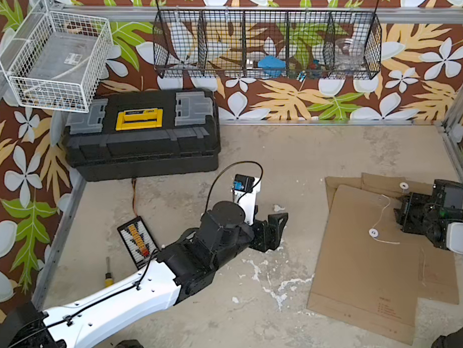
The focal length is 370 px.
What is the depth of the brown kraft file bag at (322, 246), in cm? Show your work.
Physical span ≈ 34.0 cm
Edge pixels: (307, 307), (337, 185)
Apparent span = √((337 - 307)² + (307 - 185)²) = 126 px
Depth = focal length · physical span / apparent span = 370 · 34.0 / 126 = 99.8 cm
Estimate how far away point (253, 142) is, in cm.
117.4
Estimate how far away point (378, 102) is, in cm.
121.1
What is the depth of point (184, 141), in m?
0.973
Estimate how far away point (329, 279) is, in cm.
90.5
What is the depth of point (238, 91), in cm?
118.4
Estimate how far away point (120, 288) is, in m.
0.506
